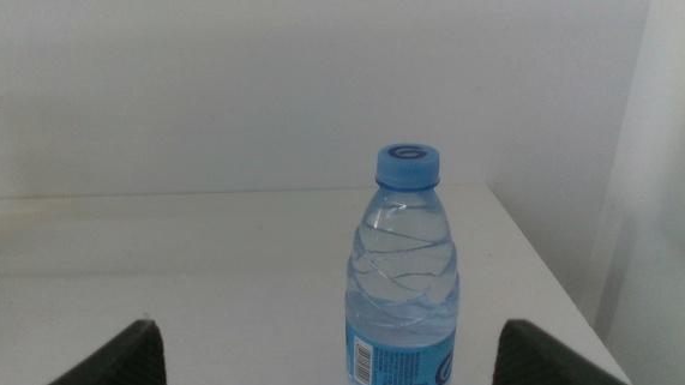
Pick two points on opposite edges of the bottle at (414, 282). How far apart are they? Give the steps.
Physical size ≈ 5.9 cm
Opposite edges: (348, 282), (458, 282)
Size in the image = 458 - 348 = 110 px
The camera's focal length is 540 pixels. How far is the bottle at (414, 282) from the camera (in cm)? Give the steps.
Distance = focal length · physical size / size in the image = 540 · 5.9 / 110 = 29.0 cm
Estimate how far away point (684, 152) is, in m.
0.496
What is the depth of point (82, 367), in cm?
9.4
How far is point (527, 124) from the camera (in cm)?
60.0
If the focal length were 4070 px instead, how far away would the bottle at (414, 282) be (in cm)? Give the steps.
Distance = focal length · physical size / size in the image = 4070 · 5.9 / 110 = 218.3 cm
